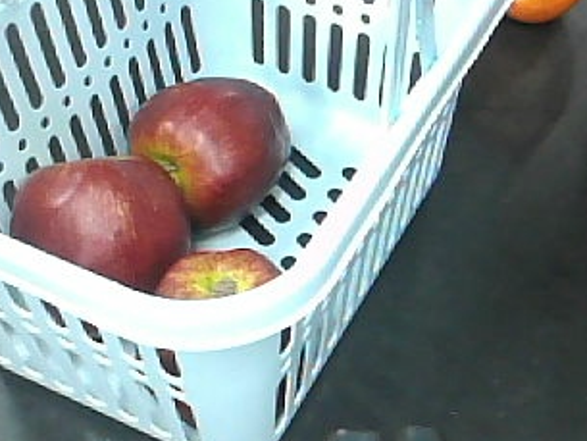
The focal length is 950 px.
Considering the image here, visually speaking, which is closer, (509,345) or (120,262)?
(120,262)

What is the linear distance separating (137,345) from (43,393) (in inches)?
4.84

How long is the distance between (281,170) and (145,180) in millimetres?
83

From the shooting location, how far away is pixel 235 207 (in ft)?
1.542

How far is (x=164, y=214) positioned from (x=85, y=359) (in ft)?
0.289

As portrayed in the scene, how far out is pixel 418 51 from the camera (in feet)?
1.275

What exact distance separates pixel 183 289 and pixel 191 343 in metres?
0.103

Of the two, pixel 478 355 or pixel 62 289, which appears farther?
pixel 478 355

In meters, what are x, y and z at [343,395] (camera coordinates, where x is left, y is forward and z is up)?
(-0.024, 0.448, -0.083)

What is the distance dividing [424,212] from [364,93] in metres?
0.074

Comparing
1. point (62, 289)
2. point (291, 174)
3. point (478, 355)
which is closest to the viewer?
point (62, 289)

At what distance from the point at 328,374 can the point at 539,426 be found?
0.104m

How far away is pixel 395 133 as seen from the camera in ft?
1.135

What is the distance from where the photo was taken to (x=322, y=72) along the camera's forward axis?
534 millimetres

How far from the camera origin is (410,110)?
35.4 cm

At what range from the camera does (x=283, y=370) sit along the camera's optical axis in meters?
0.368

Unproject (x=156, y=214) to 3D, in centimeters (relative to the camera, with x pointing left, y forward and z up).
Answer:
(6.0, 42.9, 0.2)

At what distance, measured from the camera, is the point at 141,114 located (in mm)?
476

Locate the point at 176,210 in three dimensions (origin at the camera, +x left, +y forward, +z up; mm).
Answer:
(53, 440, 4)

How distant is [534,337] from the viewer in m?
0.473

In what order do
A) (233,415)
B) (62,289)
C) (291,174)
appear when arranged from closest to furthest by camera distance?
1. (62,289)
2. (233,415)
3. (291,174)

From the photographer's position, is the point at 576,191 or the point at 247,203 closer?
the point at 247,203

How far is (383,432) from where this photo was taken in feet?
1.425
